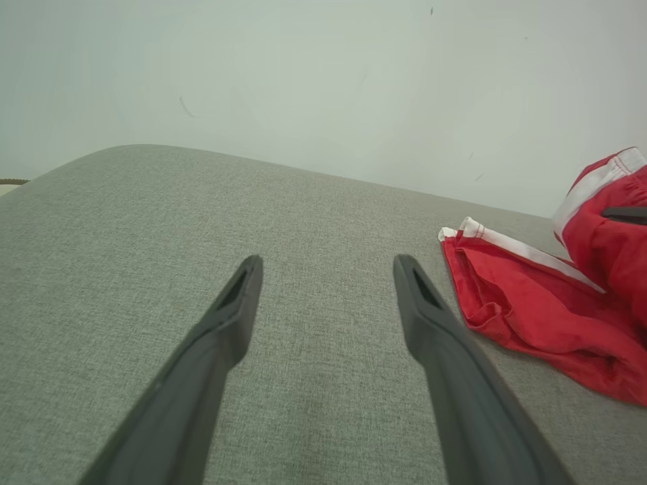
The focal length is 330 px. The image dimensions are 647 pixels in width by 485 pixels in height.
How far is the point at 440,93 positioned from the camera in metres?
0.53

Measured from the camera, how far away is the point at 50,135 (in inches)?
23.21

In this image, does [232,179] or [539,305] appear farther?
[232,179]

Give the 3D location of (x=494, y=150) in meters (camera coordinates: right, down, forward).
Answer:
(0.303, -0.164, 0.578)

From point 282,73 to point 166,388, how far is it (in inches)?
21.66

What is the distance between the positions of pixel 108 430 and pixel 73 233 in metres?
0.17

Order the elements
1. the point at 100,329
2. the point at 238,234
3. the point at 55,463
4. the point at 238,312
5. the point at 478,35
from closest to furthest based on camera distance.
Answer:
the point at 238,312 → the point at 55,463 → the point at 100,329 → the point at 238,234 → the point at 478,35

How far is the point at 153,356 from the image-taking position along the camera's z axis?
0.602 feet

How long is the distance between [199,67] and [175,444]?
0.59 metres

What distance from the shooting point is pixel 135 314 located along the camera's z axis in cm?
20.2

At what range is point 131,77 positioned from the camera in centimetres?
53.4

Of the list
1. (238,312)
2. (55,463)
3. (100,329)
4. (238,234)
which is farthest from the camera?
(238,234)

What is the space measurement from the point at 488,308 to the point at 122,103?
0.64 metres

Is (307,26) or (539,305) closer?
(539,305)

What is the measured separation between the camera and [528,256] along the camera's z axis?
0.899 feet

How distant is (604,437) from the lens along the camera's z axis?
18.9cm

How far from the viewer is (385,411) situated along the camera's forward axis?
0.18 meters

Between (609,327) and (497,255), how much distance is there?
0.292ft

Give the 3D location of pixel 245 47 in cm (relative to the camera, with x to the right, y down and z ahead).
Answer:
(-12.3, -30.9, 50.5)

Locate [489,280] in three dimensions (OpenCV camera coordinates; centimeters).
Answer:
(12.7, 2.9, 25.2)

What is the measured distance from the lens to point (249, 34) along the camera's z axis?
496 millimetres

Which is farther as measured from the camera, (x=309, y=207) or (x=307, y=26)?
(x=307, y=26)

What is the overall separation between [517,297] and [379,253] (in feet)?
0.36
